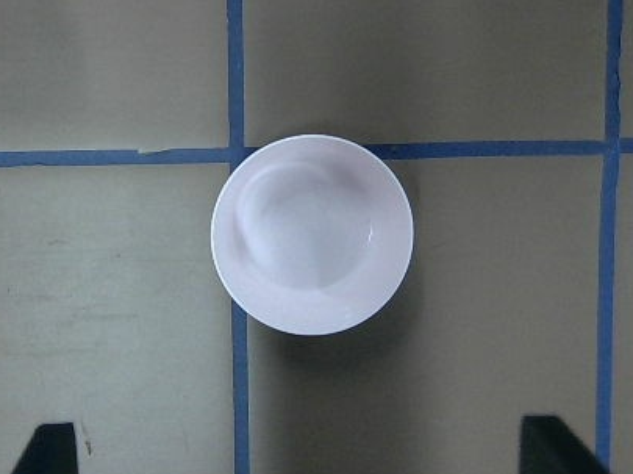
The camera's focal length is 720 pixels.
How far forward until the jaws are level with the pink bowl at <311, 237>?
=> Approx. 30.9 cm.
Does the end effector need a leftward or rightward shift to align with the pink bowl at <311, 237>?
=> Right.
